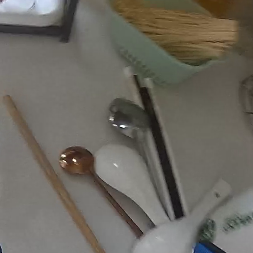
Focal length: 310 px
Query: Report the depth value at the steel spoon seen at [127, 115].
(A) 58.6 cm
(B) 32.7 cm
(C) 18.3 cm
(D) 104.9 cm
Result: (B) 32.7 cm
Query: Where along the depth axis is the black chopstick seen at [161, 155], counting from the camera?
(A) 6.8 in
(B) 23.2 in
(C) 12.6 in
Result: (C) 12.6 in
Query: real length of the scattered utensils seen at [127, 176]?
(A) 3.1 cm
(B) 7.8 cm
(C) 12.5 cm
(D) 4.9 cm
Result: (B) 7.8 cm
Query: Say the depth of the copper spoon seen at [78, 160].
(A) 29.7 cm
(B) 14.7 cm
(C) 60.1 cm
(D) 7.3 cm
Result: (A) 29.7 cm
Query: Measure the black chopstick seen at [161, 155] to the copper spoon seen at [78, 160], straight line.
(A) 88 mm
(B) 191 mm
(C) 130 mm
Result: (A) 88 mm
